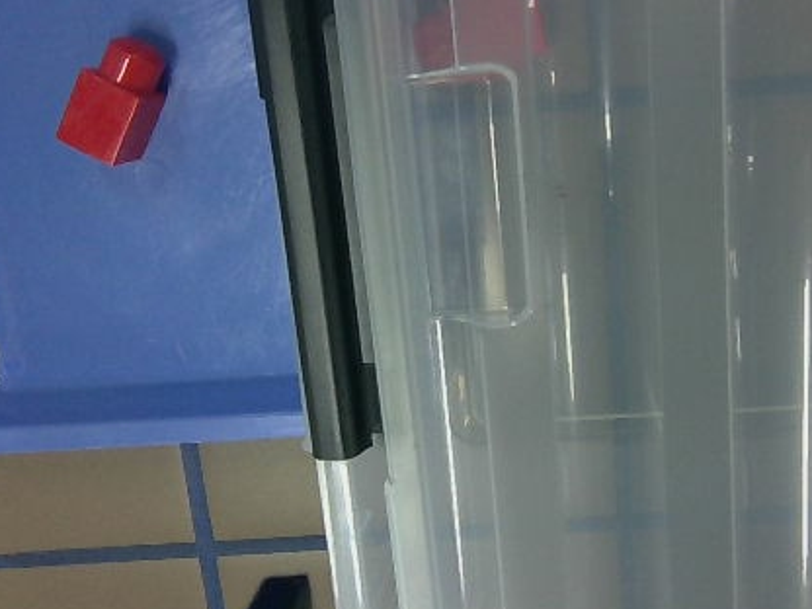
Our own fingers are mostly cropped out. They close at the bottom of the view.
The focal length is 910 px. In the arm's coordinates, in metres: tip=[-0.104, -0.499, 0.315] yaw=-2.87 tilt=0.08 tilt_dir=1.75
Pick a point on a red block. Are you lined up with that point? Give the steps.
Red block: at (112, 108)
Going straight down, the gripper lands at: (544, 259)
Gap right in the image ≈ -0.202 m
Gap up in the image ≈ 0.083 m
Image right, in the arm's axes = (cos(yaw), sin(yaw)) = (cos(-2.87), sin(-2.87)) = (-0.963, -0.268)
Image up, in the arm's axes = (-sin(yaw), cos(yaw)) = (0.268, -0.963)
Move = gap right * image right + gap up * image up = -0.202 * (-0.963, -0.268) + 0.083 * (0.268, -0.963) = (0.217, -0.026) m
Goal = tip + move = (-0.104, -0.499) + (0.217, -0.026) = (0.113, -0.525) m
Distance to move = sqrt(0.217^2 + (-0.026)^2) = 0.219 m
Lined up (within 0.02 m)? 0.219 >= 0.02, so no
